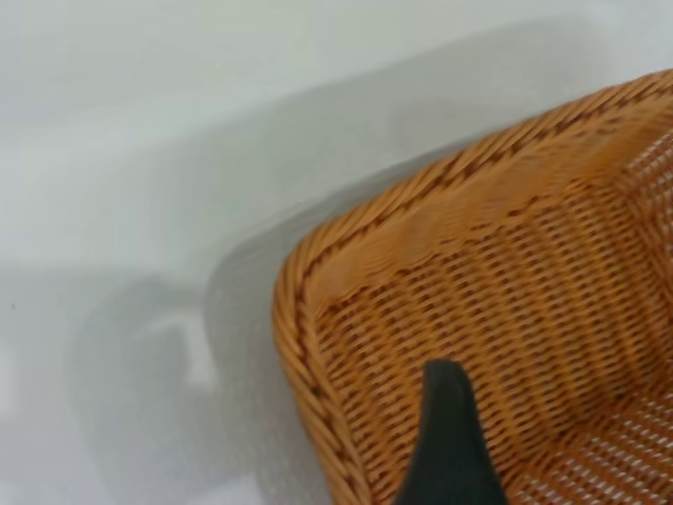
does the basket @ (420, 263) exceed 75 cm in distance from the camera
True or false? false
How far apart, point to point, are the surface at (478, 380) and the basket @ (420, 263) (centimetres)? Measured point to point, the surface at (478, 380) and the basket @ (420, 263) are 6.6 cm apart.
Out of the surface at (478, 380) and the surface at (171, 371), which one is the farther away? Of the two, the surface at (478, 380) and the surface at (171, 371), the farther is the surface at (478, 380).
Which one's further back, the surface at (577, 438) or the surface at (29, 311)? Between the surface at (577, 438) and the surface at (29, 311), the more distant from the lens is the surface at (29, 311).
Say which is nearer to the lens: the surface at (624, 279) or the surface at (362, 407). Between the surface at (624, 279) and the surface at (362, 407), the one closer to the camera is the surface at (362, 407).
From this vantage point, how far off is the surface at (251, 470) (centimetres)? The z-distance from the camera to the surface at (251, 470) is 28.6 cm.
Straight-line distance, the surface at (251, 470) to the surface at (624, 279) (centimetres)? The distance from the surface at (251, 470) to the surface at (624, 279) is 23.0 cm.
